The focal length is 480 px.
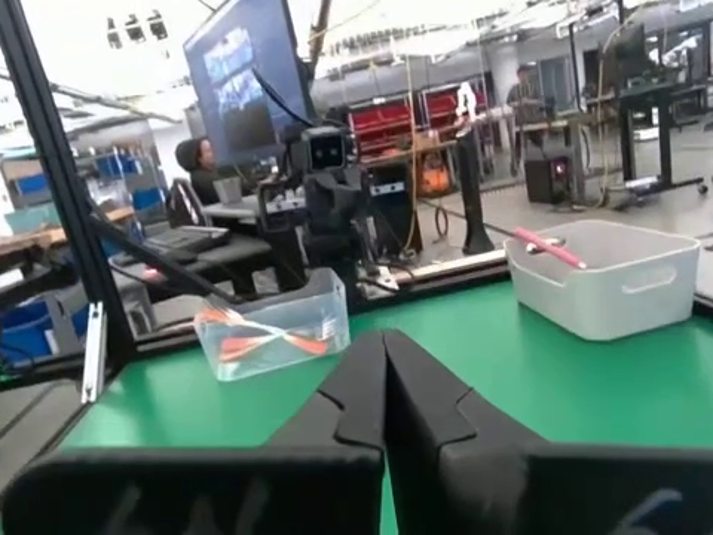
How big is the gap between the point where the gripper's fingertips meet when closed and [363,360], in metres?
0.021

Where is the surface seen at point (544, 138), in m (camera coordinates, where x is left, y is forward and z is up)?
(-1.853, 4.889, 1.274)

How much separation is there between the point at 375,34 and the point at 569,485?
198.14 inches

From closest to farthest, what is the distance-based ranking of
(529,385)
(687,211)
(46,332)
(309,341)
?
(529,385)
(309,341)
(46,332)
(687,211)

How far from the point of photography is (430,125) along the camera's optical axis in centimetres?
481.3

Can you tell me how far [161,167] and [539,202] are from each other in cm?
366.0

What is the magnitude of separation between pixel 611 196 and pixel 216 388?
4893 mm

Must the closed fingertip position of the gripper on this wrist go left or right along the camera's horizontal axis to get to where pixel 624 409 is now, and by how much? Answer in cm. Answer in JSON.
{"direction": "right", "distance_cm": 21.3}

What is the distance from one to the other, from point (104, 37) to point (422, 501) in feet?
15.798

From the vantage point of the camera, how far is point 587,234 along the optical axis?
2.235ft

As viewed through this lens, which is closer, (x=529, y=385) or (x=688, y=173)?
(x=529, y=385)

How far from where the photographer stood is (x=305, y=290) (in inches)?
28.60

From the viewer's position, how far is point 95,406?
0.605 m

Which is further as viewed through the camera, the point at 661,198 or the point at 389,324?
the point at 661,198

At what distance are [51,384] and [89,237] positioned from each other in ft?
0.794

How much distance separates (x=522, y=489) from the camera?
0.042m

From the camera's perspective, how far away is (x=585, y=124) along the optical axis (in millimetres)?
4820

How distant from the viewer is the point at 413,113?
15.649ft

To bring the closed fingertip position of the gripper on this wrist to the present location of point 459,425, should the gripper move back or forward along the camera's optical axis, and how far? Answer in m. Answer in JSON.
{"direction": "back", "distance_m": 0.044}

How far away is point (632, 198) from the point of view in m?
4.603

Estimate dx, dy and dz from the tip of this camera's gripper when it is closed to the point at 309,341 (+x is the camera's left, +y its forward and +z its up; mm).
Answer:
(66, 507, -75)

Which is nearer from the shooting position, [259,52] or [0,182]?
[259,52]

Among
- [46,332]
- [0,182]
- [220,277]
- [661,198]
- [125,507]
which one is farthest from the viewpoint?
[661,198]

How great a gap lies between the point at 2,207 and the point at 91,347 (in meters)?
3.670

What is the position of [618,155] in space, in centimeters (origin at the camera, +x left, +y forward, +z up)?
(-256.3, 485.9, 110.1)

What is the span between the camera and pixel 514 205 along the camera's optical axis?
4.929m

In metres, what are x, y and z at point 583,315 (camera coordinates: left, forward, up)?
(-0.234, 0.513, -0.050)
